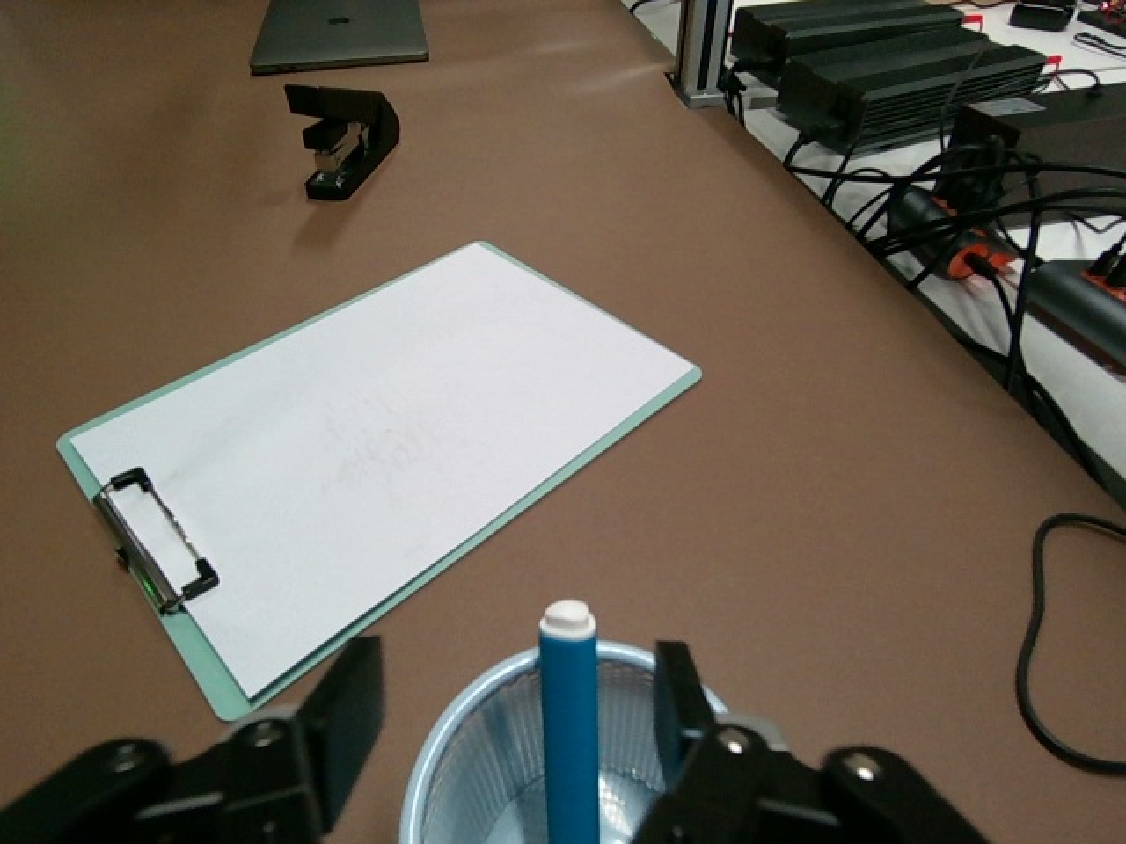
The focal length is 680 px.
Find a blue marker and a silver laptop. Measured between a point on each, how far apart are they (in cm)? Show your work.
Blue marker: at (569, 642), depth ≈ 16.9 cm
Silver laptop: at (307, 34), depth ≈ 88.2 cm
Gap across the image ≈ 66.0 cm
Depth gap = 88.2 - 16.9 = 71.3 cm
Straight-line distance = √(gap across the image² + depth gap²) = √(66.0² + 71.3²) = 97.2 cm
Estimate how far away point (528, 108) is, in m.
0.727
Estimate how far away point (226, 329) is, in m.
0.455
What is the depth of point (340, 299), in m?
0.479
